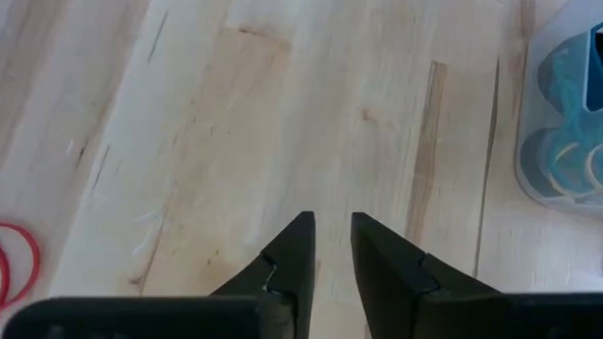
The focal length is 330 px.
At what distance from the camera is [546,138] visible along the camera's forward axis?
182mm

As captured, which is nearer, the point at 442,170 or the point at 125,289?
the point at 125,289

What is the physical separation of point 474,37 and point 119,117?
22.4cm

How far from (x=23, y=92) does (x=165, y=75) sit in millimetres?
77

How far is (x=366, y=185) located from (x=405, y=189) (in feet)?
0.078

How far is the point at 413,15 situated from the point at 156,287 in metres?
0.223

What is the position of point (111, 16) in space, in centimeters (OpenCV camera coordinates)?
(-11.2, -9.1, 19.9)

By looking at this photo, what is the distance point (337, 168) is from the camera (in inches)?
7.53

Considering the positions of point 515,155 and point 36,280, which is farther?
point 515,155

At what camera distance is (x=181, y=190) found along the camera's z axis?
0.183 m

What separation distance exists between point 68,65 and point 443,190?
8.99 inches

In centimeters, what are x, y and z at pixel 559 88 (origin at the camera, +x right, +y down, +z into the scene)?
(14.5, -4.6, 18.0)

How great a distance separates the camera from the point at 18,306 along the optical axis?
0.167 metres

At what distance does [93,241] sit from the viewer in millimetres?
175

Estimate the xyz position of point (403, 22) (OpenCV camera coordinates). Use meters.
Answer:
(0.066, -0.094, 0.212)

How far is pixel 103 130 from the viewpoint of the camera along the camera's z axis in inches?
7.33

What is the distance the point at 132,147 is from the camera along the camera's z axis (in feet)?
0.609

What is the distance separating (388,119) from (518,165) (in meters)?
0.085

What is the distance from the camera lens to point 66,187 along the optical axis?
17.9cm

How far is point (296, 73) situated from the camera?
20.0 cm

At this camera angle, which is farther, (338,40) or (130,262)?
(338,40)
